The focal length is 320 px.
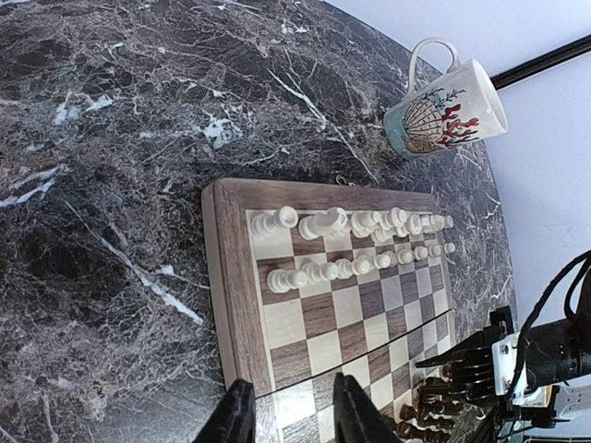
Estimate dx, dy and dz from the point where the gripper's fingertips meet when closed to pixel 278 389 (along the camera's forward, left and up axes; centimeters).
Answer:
(9.7, 0.8, -5.5)

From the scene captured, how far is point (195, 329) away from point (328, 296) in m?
0.10

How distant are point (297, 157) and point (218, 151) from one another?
0.08 meters

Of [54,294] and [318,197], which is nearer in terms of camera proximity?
[54,294]

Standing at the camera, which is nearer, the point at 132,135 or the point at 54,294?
the point at 54,294

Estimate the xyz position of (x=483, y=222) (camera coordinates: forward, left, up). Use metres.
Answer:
(0.535, -0.380, 0.000)

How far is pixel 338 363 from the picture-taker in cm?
22.3

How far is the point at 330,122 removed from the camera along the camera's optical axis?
1.032 feet

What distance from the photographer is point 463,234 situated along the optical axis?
462 millimetres

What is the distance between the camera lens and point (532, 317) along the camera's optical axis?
0.20 metres

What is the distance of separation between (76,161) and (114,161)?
1.01 inches

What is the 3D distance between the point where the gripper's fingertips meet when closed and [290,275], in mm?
98

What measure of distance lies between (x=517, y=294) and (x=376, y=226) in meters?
0.66

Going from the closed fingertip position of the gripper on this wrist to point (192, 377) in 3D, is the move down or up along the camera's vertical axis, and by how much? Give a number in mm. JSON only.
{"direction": "down", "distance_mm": 47}

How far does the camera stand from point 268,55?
11.20 inches

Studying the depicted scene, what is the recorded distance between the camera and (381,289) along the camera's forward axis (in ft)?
0.88

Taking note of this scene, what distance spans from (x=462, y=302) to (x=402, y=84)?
13.71 inches

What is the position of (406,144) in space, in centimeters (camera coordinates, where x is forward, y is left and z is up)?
(36.1, -14.5, 9.6)

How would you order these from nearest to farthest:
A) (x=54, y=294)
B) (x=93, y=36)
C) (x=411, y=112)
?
(x=54, y=294)
(x=93, y=36)
(x=411, y=112)

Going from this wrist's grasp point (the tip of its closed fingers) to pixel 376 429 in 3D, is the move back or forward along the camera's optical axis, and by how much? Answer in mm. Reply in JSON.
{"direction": "back", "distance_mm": 34}

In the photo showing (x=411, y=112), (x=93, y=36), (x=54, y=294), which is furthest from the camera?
(x=411, y=112)

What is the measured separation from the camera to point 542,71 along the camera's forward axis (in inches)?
22.44

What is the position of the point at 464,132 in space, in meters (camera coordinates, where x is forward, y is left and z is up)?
(0.304, -0.195, 0.100)

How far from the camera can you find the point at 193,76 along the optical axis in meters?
0.23

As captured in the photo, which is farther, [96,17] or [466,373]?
[96,17]

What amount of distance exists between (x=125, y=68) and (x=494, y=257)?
2.204ft

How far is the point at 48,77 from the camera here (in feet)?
0.52
